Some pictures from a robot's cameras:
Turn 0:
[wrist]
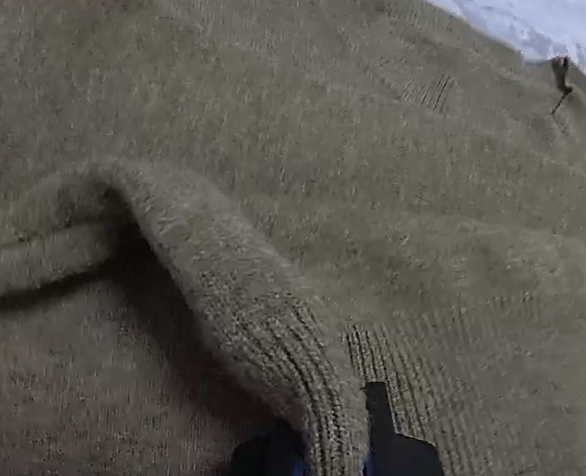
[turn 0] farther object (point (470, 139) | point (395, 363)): Point (470, 139)
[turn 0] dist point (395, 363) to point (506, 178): 96 millimetres
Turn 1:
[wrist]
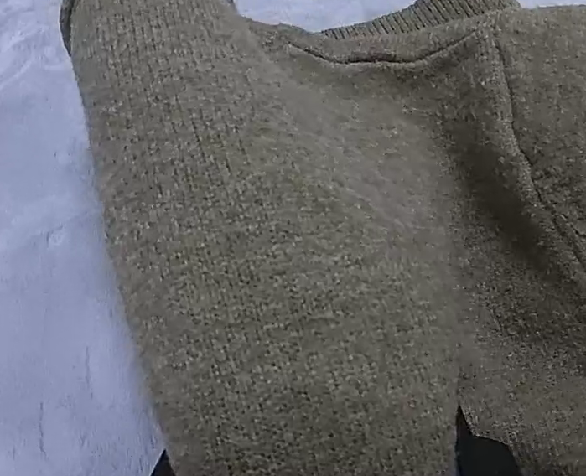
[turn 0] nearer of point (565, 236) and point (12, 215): Point (12, 215)
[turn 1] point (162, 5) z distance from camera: 103 millimetres
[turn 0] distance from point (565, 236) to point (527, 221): 22 millimetres
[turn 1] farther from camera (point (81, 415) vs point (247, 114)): Point (81, 415)
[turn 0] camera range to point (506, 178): 191 millimetres
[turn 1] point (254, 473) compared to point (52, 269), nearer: Point (254, 473)
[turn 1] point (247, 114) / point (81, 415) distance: 101 millimetres
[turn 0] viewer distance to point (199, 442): 110 millimetres
